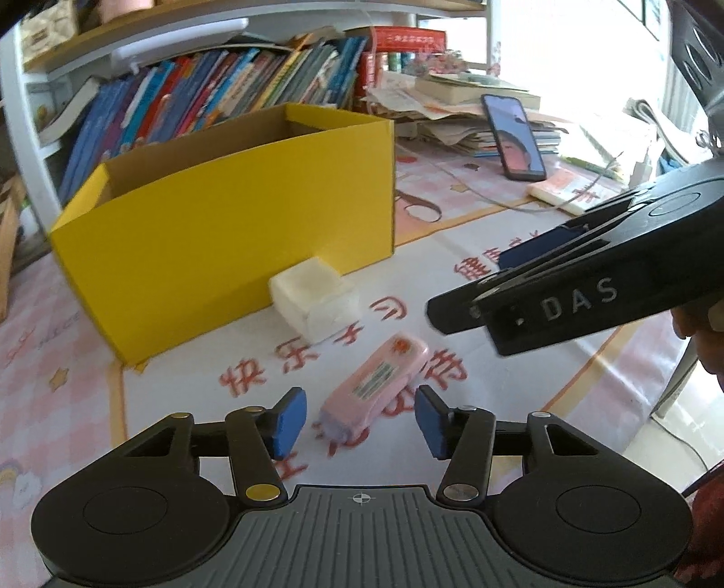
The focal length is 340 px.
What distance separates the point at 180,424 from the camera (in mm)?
85

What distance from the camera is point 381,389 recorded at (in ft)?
0.56

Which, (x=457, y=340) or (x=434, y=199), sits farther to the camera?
(x=434, y=199)

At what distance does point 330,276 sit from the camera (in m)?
0.22

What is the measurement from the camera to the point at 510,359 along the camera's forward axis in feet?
0.66

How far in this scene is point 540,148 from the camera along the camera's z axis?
528 millimetres

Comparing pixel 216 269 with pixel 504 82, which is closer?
pixel 216 269

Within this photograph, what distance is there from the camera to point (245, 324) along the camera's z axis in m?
0.23

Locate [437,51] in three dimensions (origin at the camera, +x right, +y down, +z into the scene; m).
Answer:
(0.176, -0.618, 0.612)

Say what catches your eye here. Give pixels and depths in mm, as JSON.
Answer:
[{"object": "white block", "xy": [312, 299], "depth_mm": 208}, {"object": "yellow box", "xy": [226, 235], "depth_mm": 194}, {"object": "pink oblong packet", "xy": [376, 385], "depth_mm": 172}]

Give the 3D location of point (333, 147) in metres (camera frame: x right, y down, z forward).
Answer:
(-0.019, -0.105, 0.198)

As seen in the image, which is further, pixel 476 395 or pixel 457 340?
pixel 457 340

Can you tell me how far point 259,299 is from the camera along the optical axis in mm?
238

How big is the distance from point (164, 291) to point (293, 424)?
139 mm

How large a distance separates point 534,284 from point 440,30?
2.807 feet

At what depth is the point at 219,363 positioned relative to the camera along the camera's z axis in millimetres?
208

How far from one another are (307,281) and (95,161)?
1.740 feet
